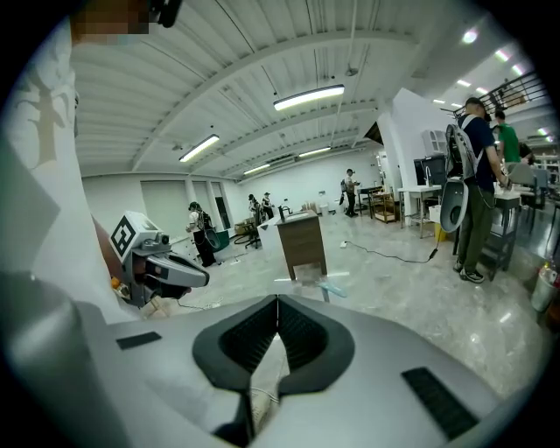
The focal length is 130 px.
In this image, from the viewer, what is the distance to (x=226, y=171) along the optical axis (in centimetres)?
472.9

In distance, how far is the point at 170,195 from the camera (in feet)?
10.484

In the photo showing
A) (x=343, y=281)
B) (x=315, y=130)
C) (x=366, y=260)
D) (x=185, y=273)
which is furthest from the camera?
(x=315, y=130)

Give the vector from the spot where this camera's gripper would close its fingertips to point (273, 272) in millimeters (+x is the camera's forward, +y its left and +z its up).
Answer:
(1811, 81, -596)

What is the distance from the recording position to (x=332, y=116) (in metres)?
2.730

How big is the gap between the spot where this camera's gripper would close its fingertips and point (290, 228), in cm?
135.0

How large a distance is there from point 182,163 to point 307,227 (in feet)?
13.361

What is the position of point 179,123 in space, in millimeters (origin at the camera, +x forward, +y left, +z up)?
(1744, 1889, 2005)

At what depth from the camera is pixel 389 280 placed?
1.068m

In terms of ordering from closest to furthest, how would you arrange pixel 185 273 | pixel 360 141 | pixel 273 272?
pixel 185 273 → pixel 273 272 → pixel 360 141

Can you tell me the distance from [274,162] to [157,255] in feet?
16.674

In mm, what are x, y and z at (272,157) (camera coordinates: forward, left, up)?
(4403, 243, 2608)

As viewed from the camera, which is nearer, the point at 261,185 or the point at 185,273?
the point at 185,273

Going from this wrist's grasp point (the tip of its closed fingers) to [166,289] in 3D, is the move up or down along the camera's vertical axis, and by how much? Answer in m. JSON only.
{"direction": "down", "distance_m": 0.060}

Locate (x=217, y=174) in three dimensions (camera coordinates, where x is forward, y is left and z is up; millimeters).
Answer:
(4658, 2414, 2138)

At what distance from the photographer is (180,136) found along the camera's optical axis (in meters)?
2.098

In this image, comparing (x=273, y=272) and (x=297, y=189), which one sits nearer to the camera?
(x=273, y=272)

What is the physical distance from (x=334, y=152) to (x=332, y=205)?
2.038 metres

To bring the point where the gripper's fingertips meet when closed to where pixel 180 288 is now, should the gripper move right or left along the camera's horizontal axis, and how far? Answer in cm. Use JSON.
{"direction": "left", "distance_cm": 17.7}

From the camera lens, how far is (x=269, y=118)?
2.525m

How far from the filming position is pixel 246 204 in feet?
16.555

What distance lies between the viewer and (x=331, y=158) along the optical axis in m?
4.410

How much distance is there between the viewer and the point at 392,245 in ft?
5.449

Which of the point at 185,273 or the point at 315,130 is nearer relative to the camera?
the point at 185,273

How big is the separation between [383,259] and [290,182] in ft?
13.273

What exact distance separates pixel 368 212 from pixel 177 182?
6.435 m

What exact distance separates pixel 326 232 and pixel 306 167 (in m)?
2.754
